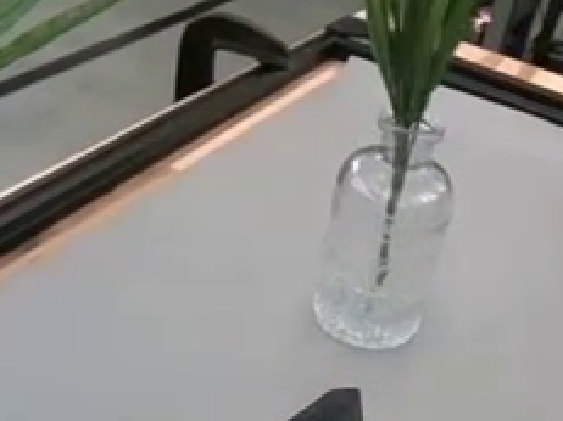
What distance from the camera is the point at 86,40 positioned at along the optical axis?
10.048ft

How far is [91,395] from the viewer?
1.295 ft

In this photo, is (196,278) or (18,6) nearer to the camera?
(18,6)

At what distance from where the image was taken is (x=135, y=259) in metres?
0.490

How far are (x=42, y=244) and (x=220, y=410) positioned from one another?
16.3 cm

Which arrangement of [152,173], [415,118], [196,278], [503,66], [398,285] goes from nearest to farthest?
[415,118], [398,285], [196,278], [152,173], [503,66]

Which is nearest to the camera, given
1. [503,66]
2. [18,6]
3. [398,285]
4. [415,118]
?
[18,6]

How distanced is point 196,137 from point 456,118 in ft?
0.828

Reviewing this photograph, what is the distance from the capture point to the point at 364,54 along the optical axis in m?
0.823

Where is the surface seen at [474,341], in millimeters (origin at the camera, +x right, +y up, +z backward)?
(115, -79, -460)

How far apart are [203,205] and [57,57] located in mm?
2497

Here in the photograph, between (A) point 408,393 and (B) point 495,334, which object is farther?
(B) point 495,334

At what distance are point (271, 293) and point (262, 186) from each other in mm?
124

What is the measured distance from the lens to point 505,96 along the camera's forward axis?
0.790 m

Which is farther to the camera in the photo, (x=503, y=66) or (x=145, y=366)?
(x=503, y=66)

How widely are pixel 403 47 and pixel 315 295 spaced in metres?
0.171

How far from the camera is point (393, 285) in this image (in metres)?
0.427

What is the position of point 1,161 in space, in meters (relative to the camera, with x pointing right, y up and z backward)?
(-0.719, 0.119, -2.278)

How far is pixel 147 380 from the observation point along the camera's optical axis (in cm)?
40.6

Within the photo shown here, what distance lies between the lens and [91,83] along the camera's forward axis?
276.1 cm

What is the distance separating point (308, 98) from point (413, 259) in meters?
0.329

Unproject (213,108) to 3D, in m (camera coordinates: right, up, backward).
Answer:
(-0.050, 0.079, -0.655)

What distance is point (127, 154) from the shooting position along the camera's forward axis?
571 mm
